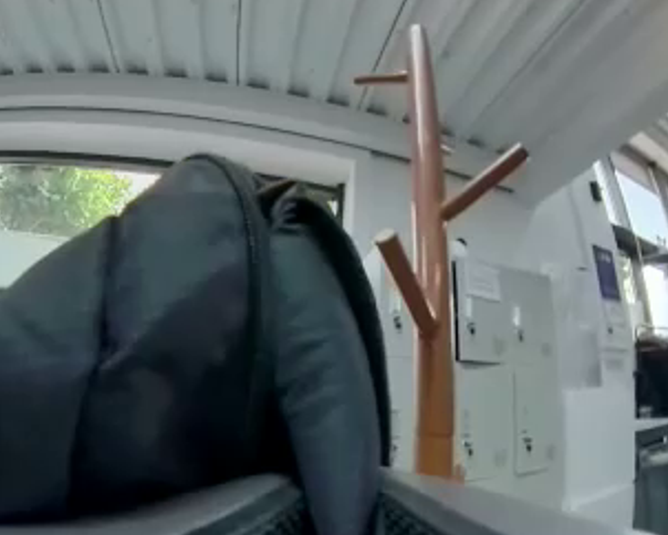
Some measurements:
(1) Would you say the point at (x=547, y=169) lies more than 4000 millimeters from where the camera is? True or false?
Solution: False.
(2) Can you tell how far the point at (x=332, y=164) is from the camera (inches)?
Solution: 77.1 inches.
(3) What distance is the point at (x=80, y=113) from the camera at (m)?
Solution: 1.603 meters.
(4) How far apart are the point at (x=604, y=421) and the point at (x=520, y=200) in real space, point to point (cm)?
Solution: 159.9 centimeters.
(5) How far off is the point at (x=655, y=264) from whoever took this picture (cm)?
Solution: 313.4 centimeters.
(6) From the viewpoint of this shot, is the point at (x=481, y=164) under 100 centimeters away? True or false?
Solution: False.
